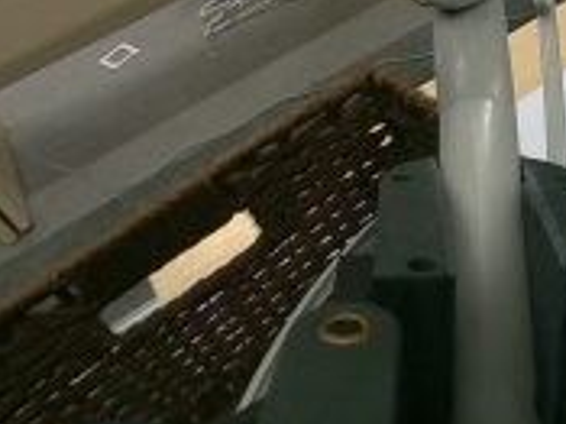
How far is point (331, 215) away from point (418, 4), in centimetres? 173.7
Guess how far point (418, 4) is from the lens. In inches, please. 76.9
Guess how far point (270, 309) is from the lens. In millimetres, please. 372
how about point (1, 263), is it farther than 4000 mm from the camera no
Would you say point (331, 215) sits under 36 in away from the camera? yes
